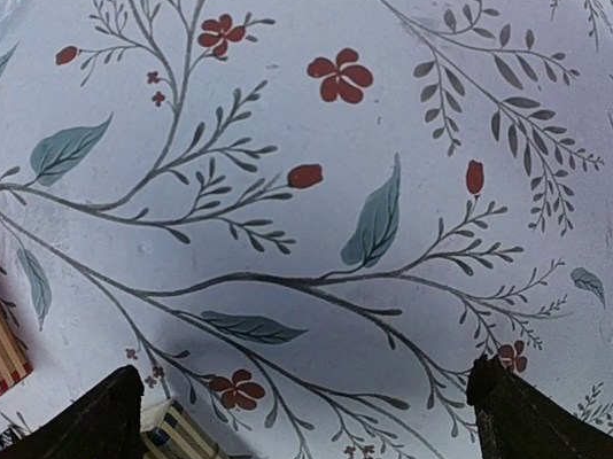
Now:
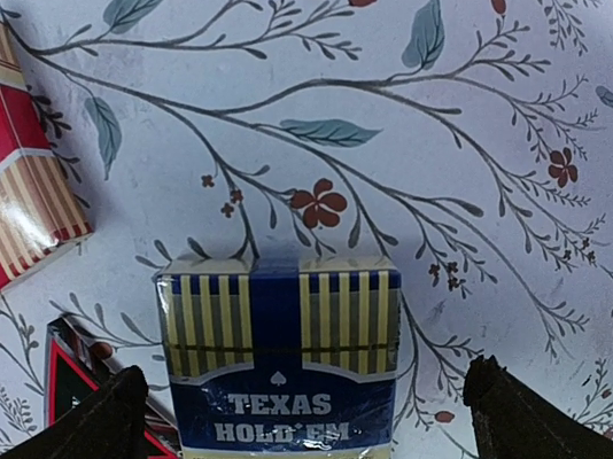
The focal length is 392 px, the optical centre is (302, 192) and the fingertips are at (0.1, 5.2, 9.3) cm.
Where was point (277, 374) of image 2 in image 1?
out of view
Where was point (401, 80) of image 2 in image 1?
[336, 279]
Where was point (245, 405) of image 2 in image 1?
out of view
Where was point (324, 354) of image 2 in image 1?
out of view
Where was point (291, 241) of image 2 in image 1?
[209, 416]
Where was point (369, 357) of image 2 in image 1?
out of view
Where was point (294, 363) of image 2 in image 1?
out of view
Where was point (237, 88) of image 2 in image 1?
[159, 272]
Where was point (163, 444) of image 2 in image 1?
out of view
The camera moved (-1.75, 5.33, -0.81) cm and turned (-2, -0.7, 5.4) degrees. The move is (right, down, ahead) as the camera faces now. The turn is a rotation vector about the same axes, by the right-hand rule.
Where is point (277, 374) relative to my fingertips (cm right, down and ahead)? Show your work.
Same point in image 1: out of view, so can't triangulate
Depth by eye ≈ 9.7 cm
Right of the camera ≈ -0.7 cm
Down from the camera ≈ 4.9 cm
From the fingertips = (right, down, depth) − fingertips = (-0.7, 4.9, 9.7) − (0.1, 5.2, 9.3) = (-0.8, -0.3, 0.4) cm
Between the fingers? yes
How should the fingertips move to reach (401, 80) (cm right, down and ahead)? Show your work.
Same point in image 1: (336, 279)
Lens distortion: small
Without the rotation = (336, 279) rotated by (2, 0.7, -5.4) degrees = (348, 261)
Disparity in y = 261 − 80 = 181 px
Pixels from centre = 261 − 192 = 69 px
Depth = (focal length × move down − pixels from centre × move ahead) / disparity = (392 × 5.33 − 69 × (-0.81)) / 181 = (2089.36 − (-55.89)) / 181 = 2145.25 / 181 = 11.9 cm
Right of the camera = (x − centre x) × depth / focal length = (401 − 302) × 11.9 / 392 = 3.0 cm
Down from the camera = (y − centre y) × depth / focal length = (80 − 192) × 11.9 / 392 = -3.4 cm
From the fingertips = (right, down, depth) − fingertips = (3.0, -3.4, 11.9) − (0.1, 5.2, 9.3) = (2.9, -8.6, 2.6) cm
Between the fingers? no
